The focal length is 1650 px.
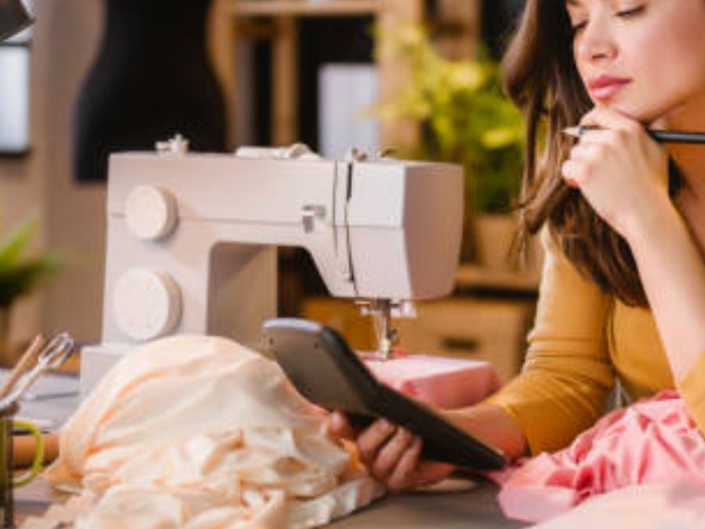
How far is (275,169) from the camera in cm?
178

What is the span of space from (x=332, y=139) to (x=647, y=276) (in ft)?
10.1

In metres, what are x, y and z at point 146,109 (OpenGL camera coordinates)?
(-0.46, 0.34, -3.67)

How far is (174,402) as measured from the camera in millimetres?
1501

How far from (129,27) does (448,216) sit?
6.84 ft

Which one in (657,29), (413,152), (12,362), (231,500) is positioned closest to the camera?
(231,500)

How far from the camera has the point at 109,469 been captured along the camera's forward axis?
4.84 feet

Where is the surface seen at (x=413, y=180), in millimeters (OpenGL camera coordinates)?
(64, 89, -1739)

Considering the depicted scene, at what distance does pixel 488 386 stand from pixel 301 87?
10.7 ft

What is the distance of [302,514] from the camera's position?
4.65ft

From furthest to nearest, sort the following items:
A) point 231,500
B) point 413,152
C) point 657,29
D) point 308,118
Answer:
point 308,118 → point 413,152 → point 657,29 → point 231,500

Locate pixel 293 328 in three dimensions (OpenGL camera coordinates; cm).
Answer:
(-5, -6, -148)

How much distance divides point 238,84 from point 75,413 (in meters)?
3.41

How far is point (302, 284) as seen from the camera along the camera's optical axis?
4731 millimetres

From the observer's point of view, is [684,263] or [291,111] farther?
[291,111]

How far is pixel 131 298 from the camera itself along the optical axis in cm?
185

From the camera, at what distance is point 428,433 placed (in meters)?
1.53

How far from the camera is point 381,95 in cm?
441

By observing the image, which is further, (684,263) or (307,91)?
(307,91)

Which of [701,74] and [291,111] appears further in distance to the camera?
[291,111]

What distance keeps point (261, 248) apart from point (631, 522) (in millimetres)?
710

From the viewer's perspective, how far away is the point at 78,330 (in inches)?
180

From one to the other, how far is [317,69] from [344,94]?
1.55ft
